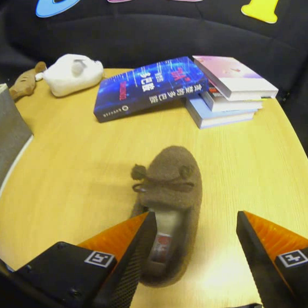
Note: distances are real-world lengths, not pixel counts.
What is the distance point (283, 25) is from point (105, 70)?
75.5 centimetres

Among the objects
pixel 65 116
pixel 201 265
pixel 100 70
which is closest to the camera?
pixel 201 265

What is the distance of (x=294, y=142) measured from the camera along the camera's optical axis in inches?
13.71

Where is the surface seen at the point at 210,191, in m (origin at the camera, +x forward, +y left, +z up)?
(0.283, -0.092, -0.075)

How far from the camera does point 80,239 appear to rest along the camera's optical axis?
0.24 metres

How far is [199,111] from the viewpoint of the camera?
1.235 feet

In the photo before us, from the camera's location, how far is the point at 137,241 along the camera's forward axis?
4.02 inches

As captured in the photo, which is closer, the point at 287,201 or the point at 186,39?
the point at 287,201

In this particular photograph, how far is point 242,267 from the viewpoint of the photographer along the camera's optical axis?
0.618ft

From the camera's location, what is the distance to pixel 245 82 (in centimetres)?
35.6

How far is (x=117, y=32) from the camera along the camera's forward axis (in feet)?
1.72

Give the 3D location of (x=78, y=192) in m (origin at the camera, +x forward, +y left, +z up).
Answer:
(0.292, 0.138, -0.077)

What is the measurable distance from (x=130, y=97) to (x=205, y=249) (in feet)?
1.17

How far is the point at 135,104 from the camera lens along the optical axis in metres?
0.38

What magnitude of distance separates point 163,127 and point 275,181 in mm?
273

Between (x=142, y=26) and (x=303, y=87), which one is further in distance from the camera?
(x=303, y=87)

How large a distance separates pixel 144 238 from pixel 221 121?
1.166ft

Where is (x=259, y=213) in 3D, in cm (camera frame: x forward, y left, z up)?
(24.6, -17.0, -12.0)

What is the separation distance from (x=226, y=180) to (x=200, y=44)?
59.9cm

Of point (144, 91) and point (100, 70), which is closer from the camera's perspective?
point (144, 91)

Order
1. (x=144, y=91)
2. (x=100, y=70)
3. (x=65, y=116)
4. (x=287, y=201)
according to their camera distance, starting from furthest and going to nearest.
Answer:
1. (x=100, y=70)
2. (x=65, y=116)
3. (x=144, y=91)
4. (x=287, y=201)

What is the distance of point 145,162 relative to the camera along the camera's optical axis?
0.33 m

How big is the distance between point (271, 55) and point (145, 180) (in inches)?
31.01
